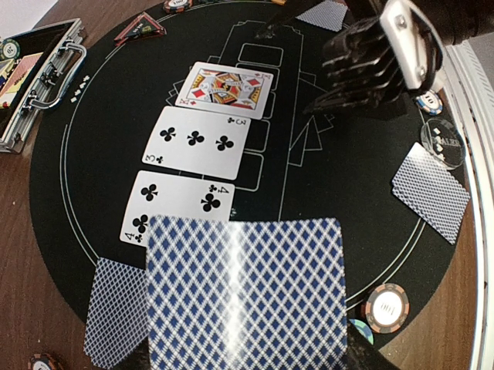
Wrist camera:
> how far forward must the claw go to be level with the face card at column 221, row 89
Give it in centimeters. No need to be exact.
around 19 centimeters
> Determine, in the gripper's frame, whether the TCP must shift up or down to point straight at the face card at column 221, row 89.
up
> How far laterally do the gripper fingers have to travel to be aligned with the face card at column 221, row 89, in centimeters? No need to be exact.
left 3 centimeters
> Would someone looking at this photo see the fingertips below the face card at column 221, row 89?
yes
